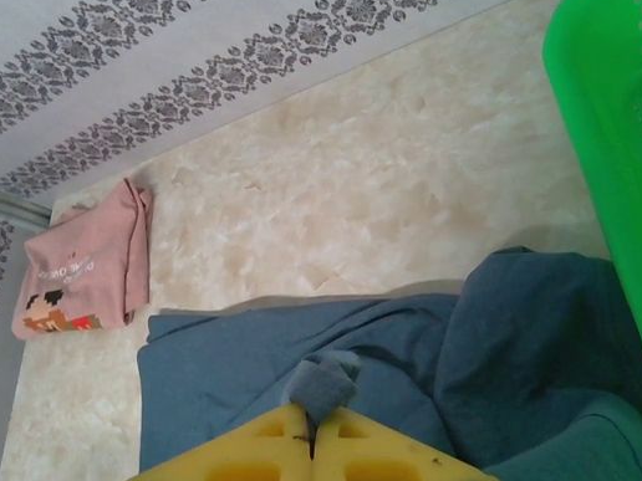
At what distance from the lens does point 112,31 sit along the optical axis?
530 millimetres

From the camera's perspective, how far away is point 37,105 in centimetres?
64.5

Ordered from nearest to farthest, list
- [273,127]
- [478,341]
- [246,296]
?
[478,341] < [246,296] < [273,127]

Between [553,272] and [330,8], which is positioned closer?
[553,272]

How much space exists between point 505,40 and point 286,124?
0.267 m

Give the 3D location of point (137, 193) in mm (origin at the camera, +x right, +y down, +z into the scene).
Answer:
(-272, -70, 718)

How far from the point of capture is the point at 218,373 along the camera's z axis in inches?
21.71

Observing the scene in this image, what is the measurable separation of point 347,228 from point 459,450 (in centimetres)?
23.9

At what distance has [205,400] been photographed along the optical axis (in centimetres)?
55.0

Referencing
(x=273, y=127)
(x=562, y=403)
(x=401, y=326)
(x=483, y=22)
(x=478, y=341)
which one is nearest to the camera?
(x=562, y=403)

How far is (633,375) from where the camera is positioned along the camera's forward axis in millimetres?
320

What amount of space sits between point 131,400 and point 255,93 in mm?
427

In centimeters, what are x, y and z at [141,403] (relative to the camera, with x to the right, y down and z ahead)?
(-22.8, 20.7, 61.1)

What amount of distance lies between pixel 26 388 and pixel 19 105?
0.448m

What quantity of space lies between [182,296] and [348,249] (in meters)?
0.250

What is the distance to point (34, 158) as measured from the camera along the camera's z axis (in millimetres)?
771

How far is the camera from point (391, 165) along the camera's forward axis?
50.9 cm

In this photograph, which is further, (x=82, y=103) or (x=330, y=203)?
(x=82, y=103)

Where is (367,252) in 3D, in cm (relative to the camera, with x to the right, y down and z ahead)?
(4.6, 1.2, 49.2)

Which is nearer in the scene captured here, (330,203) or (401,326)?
(401,326)

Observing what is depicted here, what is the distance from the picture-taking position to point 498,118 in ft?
1.502

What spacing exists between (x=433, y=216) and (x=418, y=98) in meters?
0.136

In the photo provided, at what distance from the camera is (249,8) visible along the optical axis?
1.648 feet
